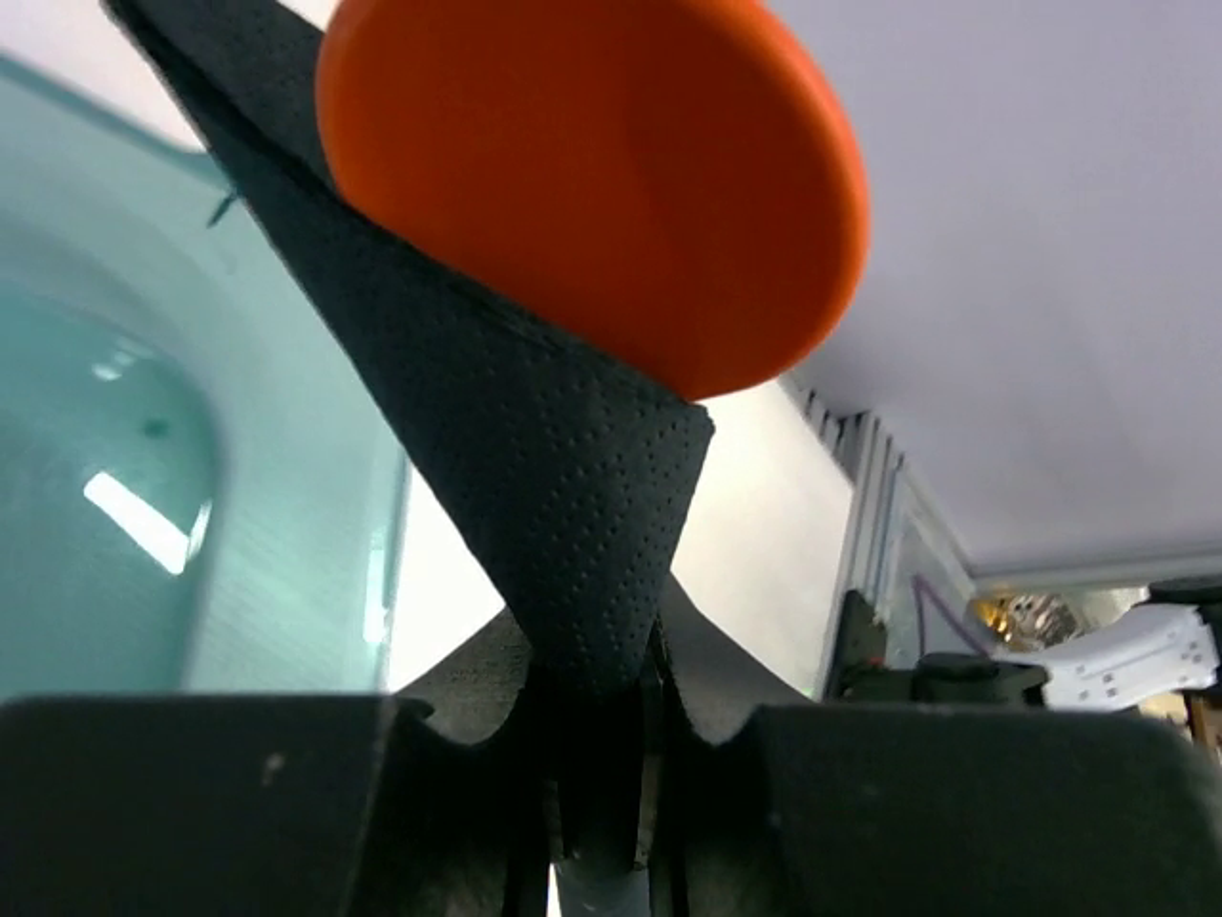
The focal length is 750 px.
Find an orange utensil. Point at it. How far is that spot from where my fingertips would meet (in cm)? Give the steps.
Where the fingertips would meet: pixel (595, 554), depth ≈ 14.9 cm
Orange utensil: pixel (638, 167), depth ≈ 6.0 cm
Forward = object depth - fingertip depth = 6.0 - 14.9 = -8.9 cm
Right of the fingertips ≈ 0.5 cm
Down from the fingertips ≈ -4.2 cm
Distance = sqrt(forward^2 + right^2 + down^2) = sqrt((-8.9)^2 + 0.5^2 + (-4.2)^2) = 9.9 cm
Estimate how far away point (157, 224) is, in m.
0.298
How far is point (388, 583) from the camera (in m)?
0.340
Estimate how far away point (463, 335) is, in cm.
6.9
